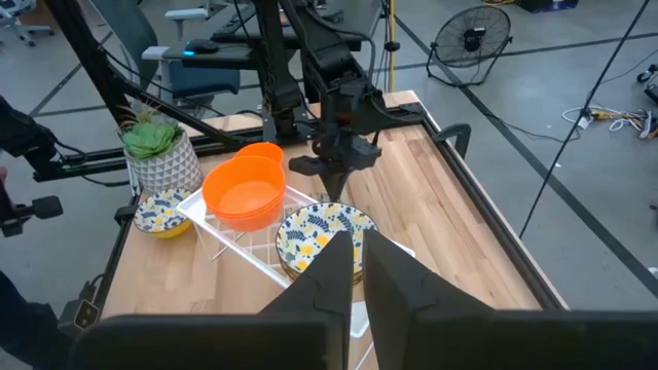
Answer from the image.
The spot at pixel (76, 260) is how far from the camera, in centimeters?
around 167.9 cm
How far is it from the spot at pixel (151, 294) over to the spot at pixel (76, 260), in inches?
around 57.6 in
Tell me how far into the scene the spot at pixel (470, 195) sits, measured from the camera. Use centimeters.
around 70.3 cm
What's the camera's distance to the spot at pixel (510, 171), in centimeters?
around 200.4 cm
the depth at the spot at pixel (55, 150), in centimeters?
around 82.7 cm
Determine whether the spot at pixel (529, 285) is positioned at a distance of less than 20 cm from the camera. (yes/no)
no
